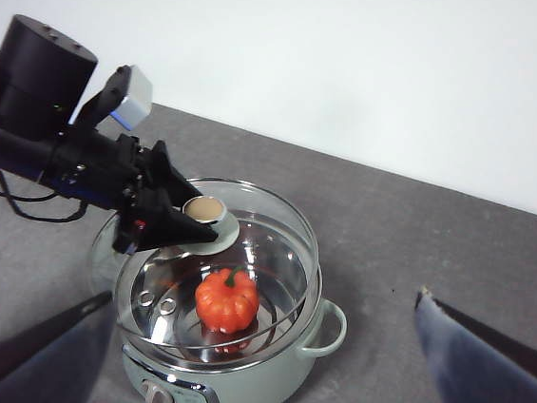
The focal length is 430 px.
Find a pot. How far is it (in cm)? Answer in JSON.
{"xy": [193, 373], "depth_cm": 41.1}
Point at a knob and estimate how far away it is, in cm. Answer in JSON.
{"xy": [159, 397], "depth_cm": 43.7}
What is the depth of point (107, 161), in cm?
37.6
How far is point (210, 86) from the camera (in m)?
0.962
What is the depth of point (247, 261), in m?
0.585
